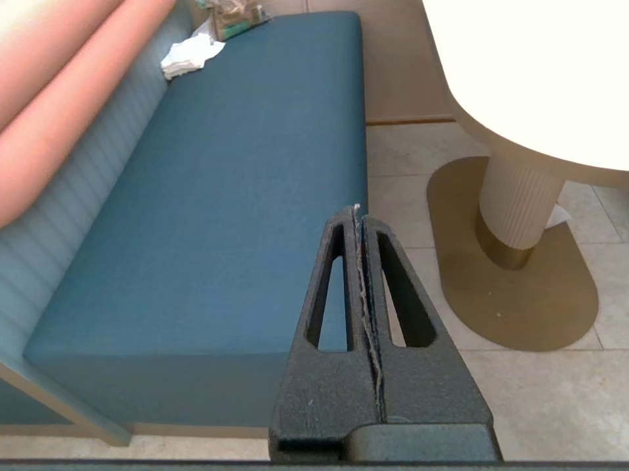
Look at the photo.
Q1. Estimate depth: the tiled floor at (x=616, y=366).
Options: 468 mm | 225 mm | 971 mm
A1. 971 mm

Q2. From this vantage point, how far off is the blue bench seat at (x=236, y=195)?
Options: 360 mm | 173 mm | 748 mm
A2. 748 mm

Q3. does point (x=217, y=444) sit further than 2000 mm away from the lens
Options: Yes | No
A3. No

